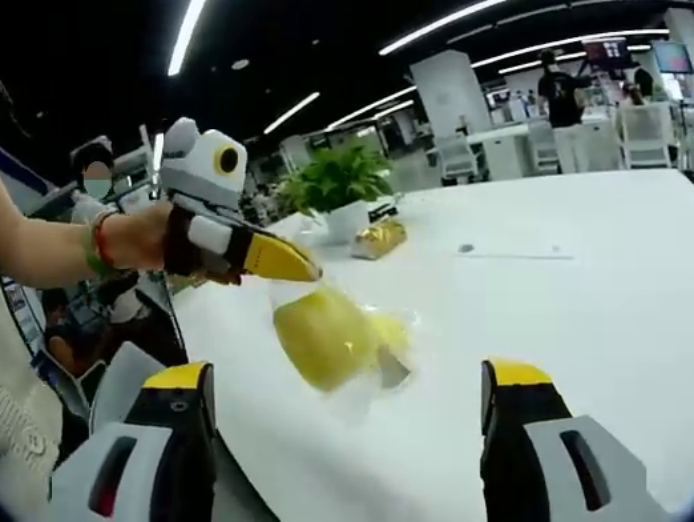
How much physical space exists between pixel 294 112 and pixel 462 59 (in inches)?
142.22

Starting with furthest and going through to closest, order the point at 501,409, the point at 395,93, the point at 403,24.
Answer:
1. the point at 395,93
2. the point at 403,24
3. the point at 501,409

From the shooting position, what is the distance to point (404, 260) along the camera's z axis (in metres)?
0.691

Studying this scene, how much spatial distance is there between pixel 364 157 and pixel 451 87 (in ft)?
16.913

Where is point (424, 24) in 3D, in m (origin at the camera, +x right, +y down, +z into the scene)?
(1.170, -3.475, 2.950)

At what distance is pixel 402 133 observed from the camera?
520.8 centimetres

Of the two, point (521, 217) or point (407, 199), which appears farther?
point (407, 199)

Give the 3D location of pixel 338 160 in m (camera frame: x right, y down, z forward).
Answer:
(-0.028, -0.323, 0.864)

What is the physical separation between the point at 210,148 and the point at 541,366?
42.4cm

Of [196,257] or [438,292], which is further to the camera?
[438,292]

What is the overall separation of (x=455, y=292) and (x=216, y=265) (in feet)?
1.348

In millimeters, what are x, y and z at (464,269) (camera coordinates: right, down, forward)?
(240, 20, 539)

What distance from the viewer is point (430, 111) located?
492.3 cm

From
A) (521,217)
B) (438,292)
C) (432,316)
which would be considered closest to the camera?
(432,316)

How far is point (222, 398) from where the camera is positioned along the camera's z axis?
0.420 meters

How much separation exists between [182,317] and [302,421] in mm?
765

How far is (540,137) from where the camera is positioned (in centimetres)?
226.1

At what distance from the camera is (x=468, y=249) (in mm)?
608

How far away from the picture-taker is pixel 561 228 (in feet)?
1.644

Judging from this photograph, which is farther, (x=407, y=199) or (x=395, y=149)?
(x=395, y=149)

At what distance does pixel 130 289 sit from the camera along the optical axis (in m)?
1.056

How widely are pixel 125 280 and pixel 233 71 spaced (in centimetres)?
349.4

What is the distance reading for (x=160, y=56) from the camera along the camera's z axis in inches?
76.67
